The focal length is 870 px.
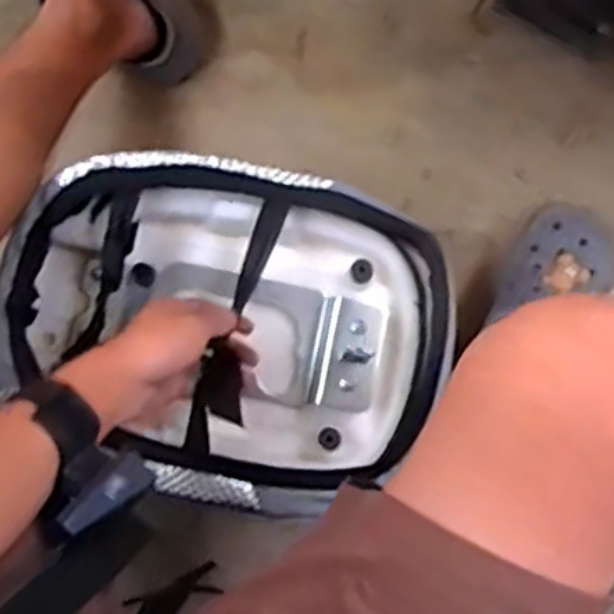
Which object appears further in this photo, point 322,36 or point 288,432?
point 322,36

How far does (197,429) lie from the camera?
2.190 ft

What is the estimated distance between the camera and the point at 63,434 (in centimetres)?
53.3

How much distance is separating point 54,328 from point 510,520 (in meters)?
0.476

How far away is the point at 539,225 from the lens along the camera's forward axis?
31.29 inches

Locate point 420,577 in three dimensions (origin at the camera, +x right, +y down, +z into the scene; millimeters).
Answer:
(48, 115, 365)

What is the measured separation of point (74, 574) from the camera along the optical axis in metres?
0.576

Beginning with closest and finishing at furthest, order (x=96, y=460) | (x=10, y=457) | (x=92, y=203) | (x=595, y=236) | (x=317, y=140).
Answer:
(x=10, y=457)
(x=96, y=460)
(x=92, y=203)
(x=595, y=236)
(x=317, y=140)

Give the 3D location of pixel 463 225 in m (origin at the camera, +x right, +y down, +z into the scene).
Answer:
(0.154, -0.080, 0.858)

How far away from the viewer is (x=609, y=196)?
0.851m

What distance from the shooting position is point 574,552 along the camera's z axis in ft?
1.135

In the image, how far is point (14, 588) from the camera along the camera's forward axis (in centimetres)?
50.2

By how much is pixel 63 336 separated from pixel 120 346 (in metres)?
0.168

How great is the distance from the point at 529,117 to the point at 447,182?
0.343 ft

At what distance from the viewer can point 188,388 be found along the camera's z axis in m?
0.672

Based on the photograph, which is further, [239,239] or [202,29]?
[202,29]

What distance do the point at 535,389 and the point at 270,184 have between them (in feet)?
1.296

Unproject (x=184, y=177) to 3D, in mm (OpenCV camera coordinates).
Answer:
(-98, -103, 701)

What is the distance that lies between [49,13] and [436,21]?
0.383 m

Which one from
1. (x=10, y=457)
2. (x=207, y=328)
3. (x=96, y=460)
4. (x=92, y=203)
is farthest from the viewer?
(x=92, y=203)

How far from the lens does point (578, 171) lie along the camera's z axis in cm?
85.5

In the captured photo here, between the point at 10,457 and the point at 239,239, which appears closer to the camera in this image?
the point at 10,457

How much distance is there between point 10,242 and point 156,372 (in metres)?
0.184
